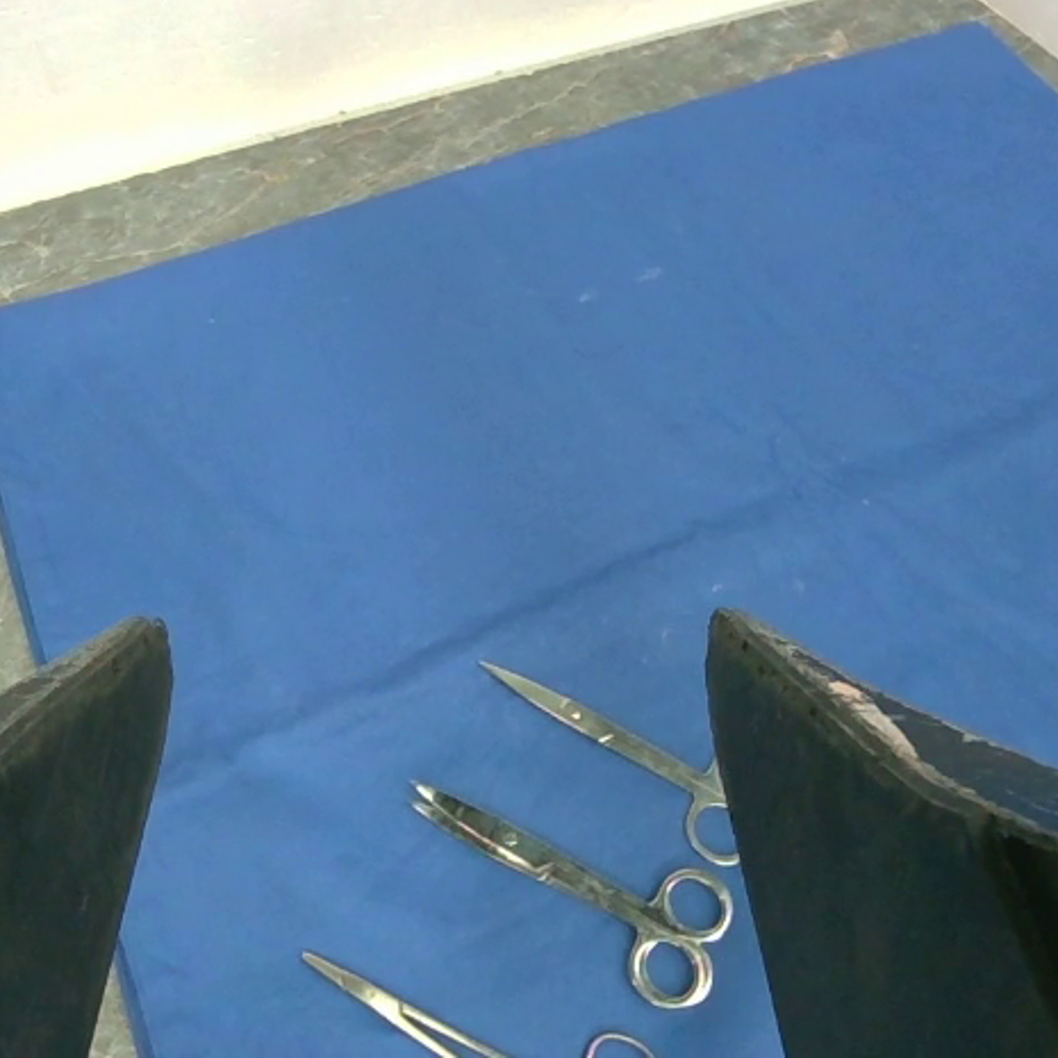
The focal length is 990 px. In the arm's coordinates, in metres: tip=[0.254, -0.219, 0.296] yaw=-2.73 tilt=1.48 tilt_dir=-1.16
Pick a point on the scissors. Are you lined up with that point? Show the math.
Scissors: pixel (522, 852)
Going straight down, the gripper lands at: (431, 968)
Error right in the picture ≈ 0.037 m
Error up in the picture ≈ 0.044 m
Picture right, in the arm's axes = (cos(yaw), sin(yaw)) = (cos(-2.73), sin(-2.73)) = (-0.916, -0.400)
Picture up, in the arm's axes = (-sin(yaw), cos(yaw)) = (0.400, -0.916)
Move = error right × picture right + error up × picture up = 0.037 × (-0.916, -0.400) + 0.044 × (0.400, -0.916) = (-0.016, -0.055) m
New position = tip + move = (0.254, -0.219) + (-0.016, -0.055) = (0.238, -0.274) m
Length of the move = √((-0.016)² + (-0.055)²) = 0.057 m
Lined up (within 0.02 m)? 0.057 ≥ 0.02, so no
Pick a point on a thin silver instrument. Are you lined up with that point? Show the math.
Thin silver instrument: pixel (369, 990)
Going straight down, the gripper lands at: (431, 968)
Error right in the picture ≈ -0.023 m
Error up in the picture ≈ -0.007 m
Picture right, in the arm's axes = (cos(yaw), sin(yaw)) = (cos(-2.73), sin(-2.73)) = (-0.916, -0.400)
Picture up, in the arm's axes = (-sin(yaw), cos(yaw)) = (0.400, -0.916)
Move = error right × picture right + error up × picture up = -0.023 × (-0.916, -0.400) + (-0.007) × (0.400, -0.916) = (0.018, 0.016) m
New position = tip + move = (0.254, -0.219) + (0.018, 0.016) = (0.272, -0.203) m
Length of the move = √(0.018² + 0.016²) = 0.024 m
Lined up (within 0.02 m)? 0.024 ≥ 0.02, so no
